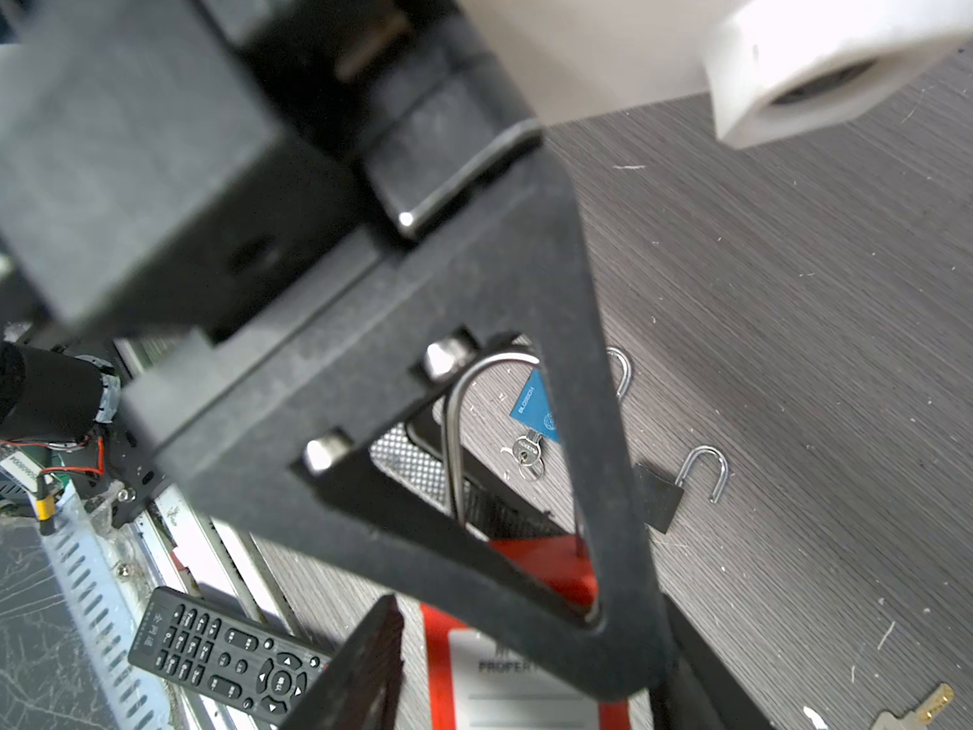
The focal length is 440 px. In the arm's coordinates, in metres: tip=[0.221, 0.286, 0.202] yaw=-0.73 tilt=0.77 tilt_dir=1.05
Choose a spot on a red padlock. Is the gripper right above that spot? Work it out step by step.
Red padlock: at (524, 675)
Spot straight below the gripper: (519, 617)
Gap right in the image ≈ 0.004 m
Gap up in the image ≈ -0.004 m
Image right, in the arm's axes = (cos(yaw), sin(yaw)) = (cos(-0.73), sin(-0.73)) = (0.745, -0.667)
Image up, in the arm's axes = (-sin(yaw), cos(yaw)) = (0.667, 0.745)
Move = gap right × image right + gap up × image up = 0.004 × (0.745, -0.667) + (-0.004) × (0.667, 0.745) = (0.000, -0.006) m
Target = tip + move = (0.221, 0.286) + (0.000, -0.006) = (0.221, 0.280) m
Length of the move = √(0.000² + (-0.006)²) = 0.006 m
Lined up (within 0.02 m)? 0.006 < 0.02, so yes
